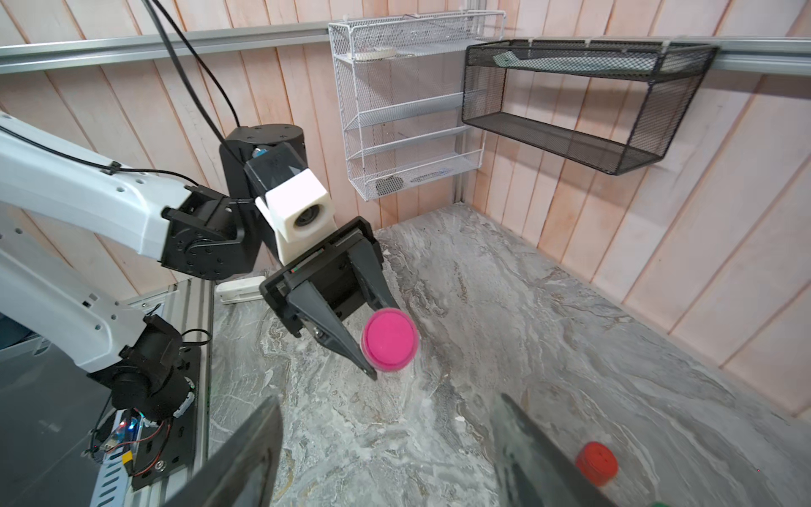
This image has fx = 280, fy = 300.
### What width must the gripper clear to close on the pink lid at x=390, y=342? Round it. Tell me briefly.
The pink lid at x=390, y=342 has a width of 0.03 m.

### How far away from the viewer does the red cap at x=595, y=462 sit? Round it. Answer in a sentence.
Measured from the camera, the red cap at x=595, y=462 is 0.32 m away.

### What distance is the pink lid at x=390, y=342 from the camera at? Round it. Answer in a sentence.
The camera sees the pink lid at x=390, y=342 at a depth of 0.16 m.

